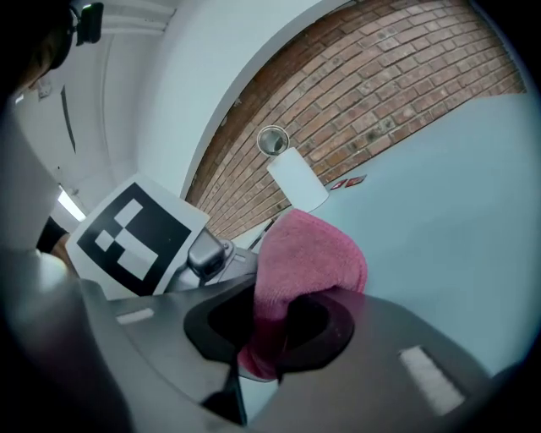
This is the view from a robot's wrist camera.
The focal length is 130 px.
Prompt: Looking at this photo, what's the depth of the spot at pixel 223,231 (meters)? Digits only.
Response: 1.264

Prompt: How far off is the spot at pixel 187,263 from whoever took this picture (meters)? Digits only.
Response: 0.069

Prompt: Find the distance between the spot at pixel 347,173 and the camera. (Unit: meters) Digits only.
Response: 0.509

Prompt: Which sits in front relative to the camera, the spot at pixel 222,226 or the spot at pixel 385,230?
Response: spot at pixel 385,230

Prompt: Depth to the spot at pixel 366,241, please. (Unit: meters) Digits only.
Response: 0.161

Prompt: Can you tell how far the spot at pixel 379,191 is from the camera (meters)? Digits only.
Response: 0.233

